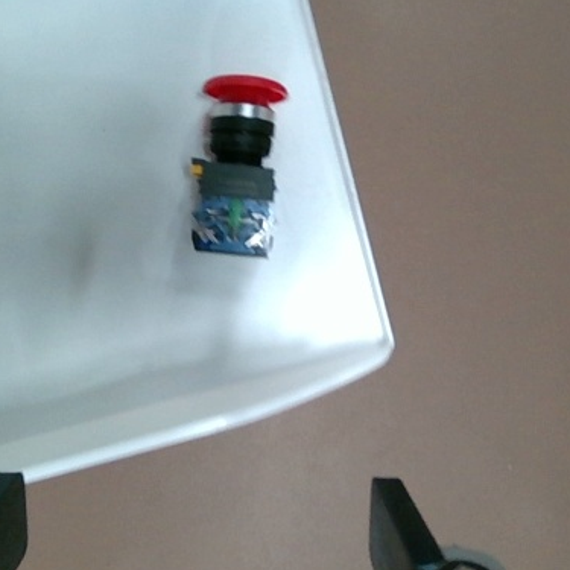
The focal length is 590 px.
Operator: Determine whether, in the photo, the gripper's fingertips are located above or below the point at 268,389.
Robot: below
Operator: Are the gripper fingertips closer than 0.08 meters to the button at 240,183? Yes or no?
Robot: no
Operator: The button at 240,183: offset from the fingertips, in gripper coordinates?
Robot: 0.011 meters right, 0.089 meters up, 0.102 meters forward
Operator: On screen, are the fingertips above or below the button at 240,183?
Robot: below
